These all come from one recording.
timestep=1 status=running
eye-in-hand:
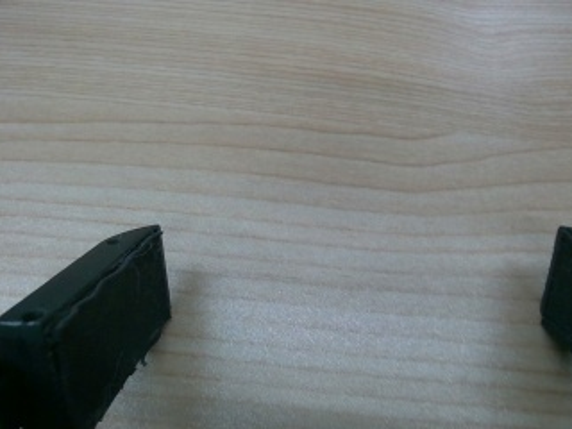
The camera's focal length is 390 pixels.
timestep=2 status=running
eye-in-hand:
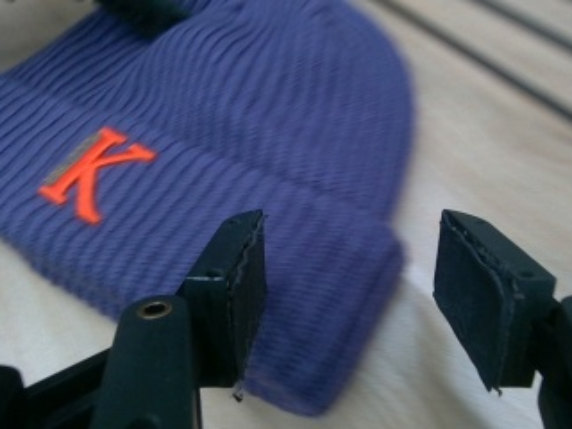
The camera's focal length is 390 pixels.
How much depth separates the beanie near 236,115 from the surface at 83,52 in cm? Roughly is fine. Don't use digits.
four centimetres
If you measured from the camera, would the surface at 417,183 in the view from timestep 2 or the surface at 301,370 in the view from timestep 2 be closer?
the surface at 301,370 in the view from timestep 2
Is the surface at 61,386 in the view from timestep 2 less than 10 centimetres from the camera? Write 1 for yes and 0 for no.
1
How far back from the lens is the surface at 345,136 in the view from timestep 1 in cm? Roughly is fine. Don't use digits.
twelve centimetres
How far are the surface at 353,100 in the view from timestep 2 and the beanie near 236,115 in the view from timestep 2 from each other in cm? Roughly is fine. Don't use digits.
five centimetres
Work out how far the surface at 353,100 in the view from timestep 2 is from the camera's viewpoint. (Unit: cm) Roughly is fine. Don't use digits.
seventeen centimetres
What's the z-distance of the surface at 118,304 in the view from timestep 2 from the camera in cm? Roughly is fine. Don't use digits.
thirteen centimetres
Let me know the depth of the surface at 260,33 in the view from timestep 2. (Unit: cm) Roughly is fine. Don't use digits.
twenty centimetres
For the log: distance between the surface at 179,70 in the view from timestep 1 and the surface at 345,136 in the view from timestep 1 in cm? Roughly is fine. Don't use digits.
six centimetres
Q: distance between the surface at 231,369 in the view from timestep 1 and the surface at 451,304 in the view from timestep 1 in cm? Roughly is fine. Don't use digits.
five centimetres
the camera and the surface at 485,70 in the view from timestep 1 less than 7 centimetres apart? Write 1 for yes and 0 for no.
0
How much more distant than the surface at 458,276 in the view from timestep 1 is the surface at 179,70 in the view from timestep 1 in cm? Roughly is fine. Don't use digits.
four centimetres
